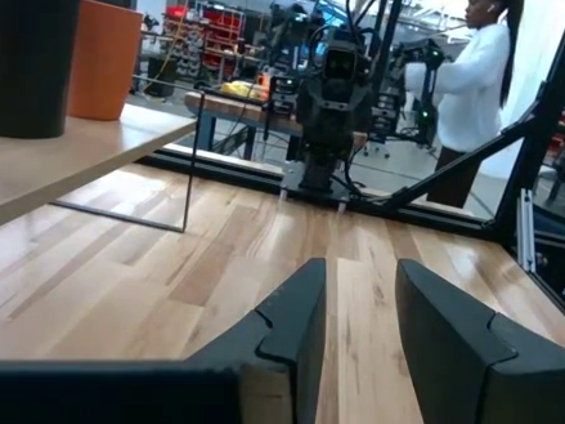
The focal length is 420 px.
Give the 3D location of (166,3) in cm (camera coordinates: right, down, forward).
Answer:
(-127.9, -233.5, 479.0)

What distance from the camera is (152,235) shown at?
55.1 cm

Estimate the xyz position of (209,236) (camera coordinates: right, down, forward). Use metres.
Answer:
(-0.096, 0.033, 0.576)

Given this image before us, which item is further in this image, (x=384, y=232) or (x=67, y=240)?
(x=384, y=232)

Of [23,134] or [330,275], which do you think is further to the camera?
[330,275]

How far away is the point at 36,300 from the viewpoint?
394 millimetres

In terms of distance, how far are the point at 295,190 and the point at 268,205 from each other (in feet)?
0.230

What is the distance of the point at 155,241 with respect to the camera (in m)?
0.538

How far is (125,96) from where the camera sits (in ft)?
1.420

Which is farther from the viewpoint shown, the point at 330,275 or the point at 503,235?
the point at 503,235

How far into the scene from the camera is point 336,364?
375mm

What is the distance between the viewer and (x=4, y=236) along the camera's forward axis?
485 mm

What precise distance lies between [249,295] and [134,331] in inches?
4.90

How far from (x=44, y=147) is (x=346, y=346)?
11.89 inches

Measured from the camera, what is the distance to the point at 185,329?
38.9 cm

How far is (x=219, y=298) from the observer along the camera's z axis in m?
0.444

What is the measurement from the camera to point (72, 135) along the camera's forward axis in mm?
353

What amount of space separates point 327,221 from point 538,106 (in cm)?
40.8

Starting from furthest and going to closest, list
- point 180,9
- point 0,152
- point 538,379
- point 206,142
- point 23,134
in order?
point 180,9
point 206,142
point 23,134
point 0,152
point 538,379

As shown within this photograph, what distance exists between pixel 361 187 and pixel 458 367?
764 millimetres

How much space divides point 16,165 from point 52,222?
0.966 ft

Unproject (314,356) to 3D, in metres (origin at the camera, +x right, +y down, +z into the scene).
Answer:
(0.006, 0.028, 0.080)

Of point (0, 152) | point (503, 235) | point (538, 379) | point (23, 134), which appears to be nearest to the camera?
point (538, 379)
